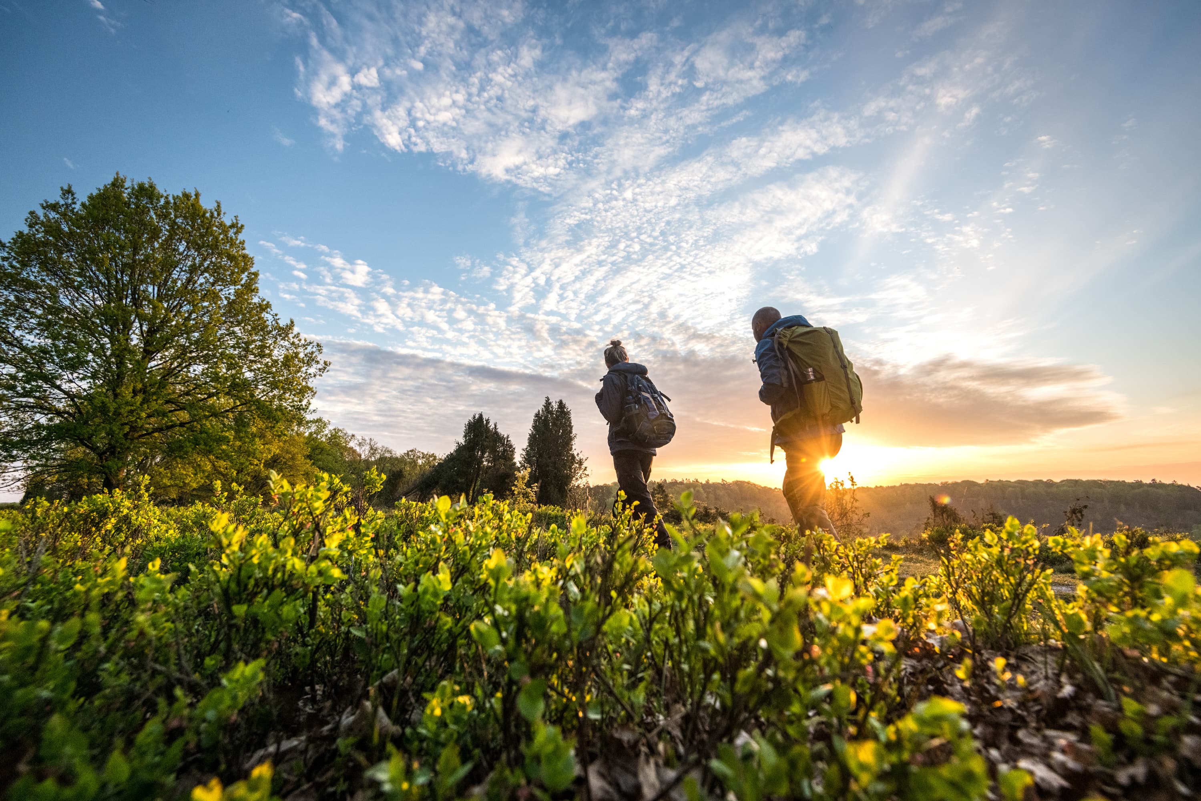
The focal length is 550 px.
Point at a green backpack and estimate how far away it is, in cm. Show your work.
Pixel: (818, 379)
Edges: (802, 326), (831, 424)
Span in pixels = √((831 - 802)² + (424 - 326)²) = 102 px
Actual span ≈ 69.6 cm
Distance = focal length × actual span / span in pixels = 550 × 69.6 / 102 = 375.3 cm
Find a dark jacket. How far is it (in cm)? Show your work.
Pixel: (780, 380)
Edges: (768, 329), (801, 437)
Span in pixels = √((801 - 768)² + (437 - 329)²) = 113 px
Actual span ≈ 78.0 cm
Distance = focal length × actual span / span in pixels = 550 × 78.0 / 113 = 379.6 cm
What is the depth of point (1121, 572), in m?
1.648
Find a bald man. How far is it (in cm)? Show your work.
Pixel: (794, 436)
Edges: (765, 306), (823, 530)
Span in pixels = √((823 - 765)² + (530 - 306)²) = 231 px
Actual span ≈ 157.7 cm
Distance = focal length × actual span / span in pixels = 550 × 157.7 / 231 = 375.5 cm
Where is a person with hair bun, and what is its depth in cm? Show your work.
Pixel: (623, 443)
Edges: (609, 340), (659, 546)
Span in pixels = √((659 - 609)² + (546 - 340)²) = 212 px
Actual span ≈ 168.1 cm
Distance = focal length × actual span / span in pixels = 550 × 168.1 / 212 = 436.1 cm
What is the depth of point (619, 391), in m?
4.371
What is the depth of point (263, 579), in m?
1.616
